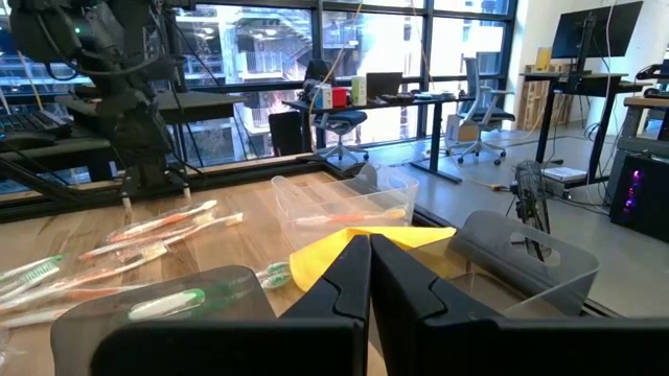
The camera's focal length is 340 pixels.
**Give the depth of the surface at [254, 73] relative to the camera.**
About 11.8 feet

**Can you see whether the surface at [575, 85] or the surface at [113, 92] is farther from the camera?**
The surface at [575, 85]

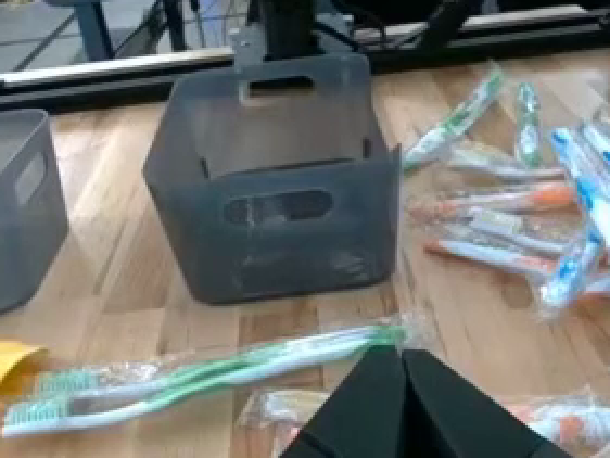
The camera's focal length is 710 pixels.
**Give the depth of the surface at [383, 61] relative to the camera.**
About 2.5 feet

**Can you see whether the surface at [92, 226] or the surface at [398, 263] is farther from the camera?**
The surface at [92, 226]

